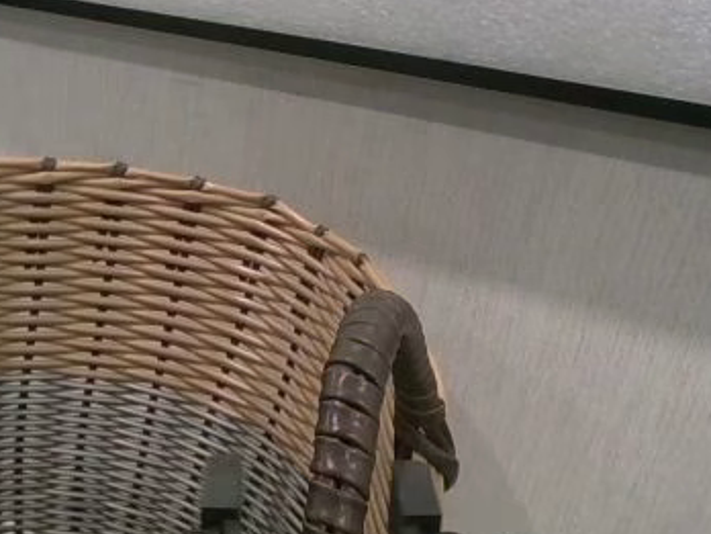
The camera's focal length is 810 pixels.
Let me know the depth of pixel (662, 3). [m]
0.414 metres

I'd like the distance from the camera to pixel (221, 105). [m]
0.534 metres

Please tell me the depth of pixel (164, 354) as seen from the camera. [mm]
437 millimetres

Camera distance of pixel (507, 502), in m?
0.561 metres

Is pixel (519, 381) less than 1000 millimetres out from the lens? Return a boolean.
True

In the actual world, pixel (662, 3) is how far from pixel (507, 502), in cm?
32.8 centimetres

